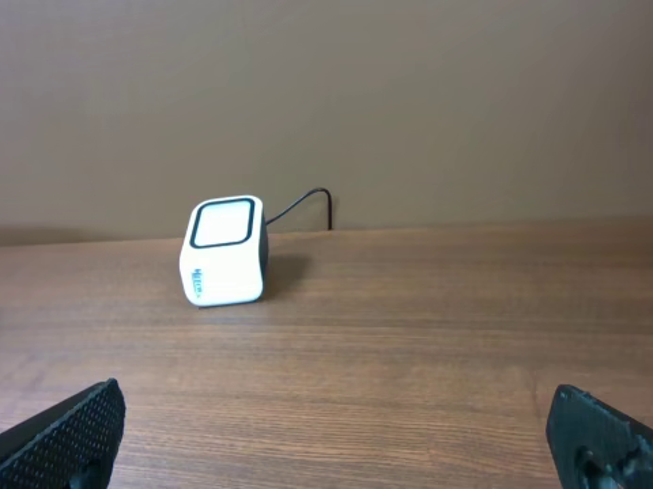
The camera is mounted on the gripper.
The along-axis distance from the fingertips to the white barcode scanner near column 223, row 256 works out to 14.1 inches.
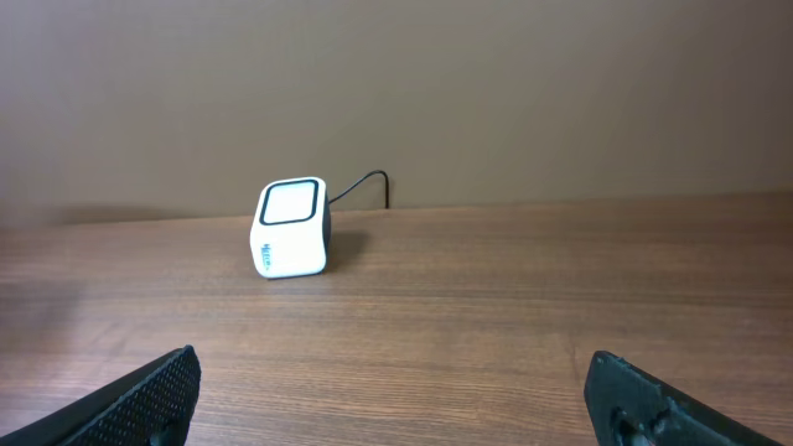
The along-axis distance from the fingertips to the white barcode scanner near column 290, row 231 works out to 14.2 inches.
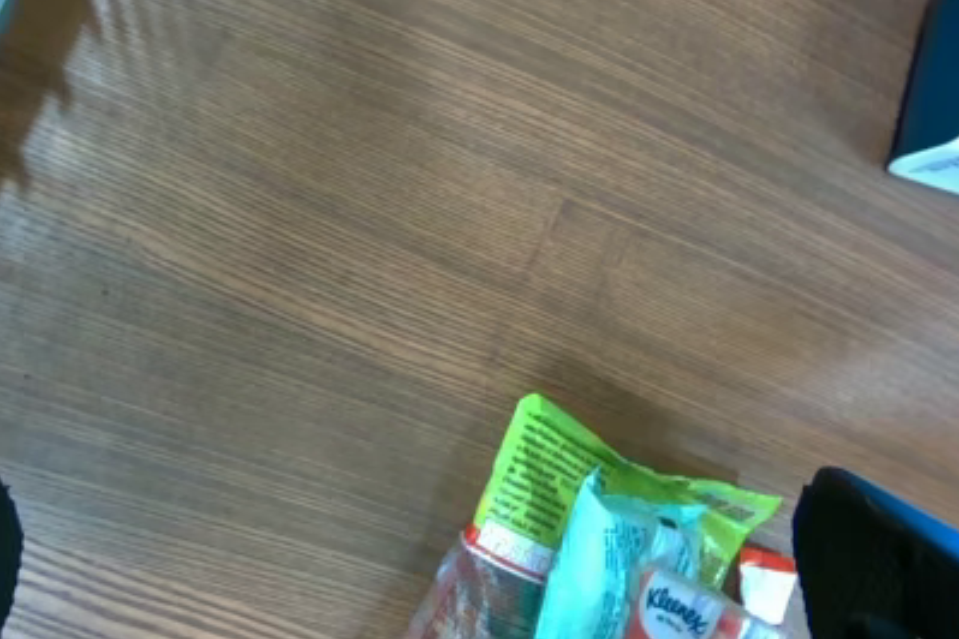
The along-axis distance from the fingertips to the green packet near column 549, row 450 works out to 7.5 inches.
